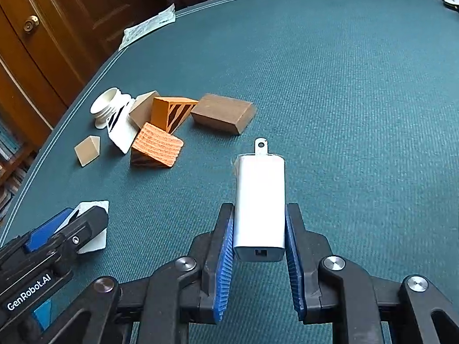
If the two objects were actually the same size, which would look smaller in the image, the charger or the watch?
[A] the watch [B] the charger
A

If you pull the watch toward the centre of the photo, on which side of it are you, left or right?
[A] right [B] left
B

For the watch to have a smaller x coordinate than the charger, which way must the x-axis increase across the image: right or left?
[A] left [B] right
A

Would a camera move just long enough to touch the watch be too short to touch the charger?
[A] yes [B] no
B

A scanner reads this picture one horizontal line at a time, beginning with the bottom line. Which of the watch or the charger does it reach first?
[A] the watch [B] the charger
B

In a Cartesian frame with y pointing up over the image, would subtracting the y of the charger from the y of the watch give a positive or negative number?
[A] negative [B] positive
B

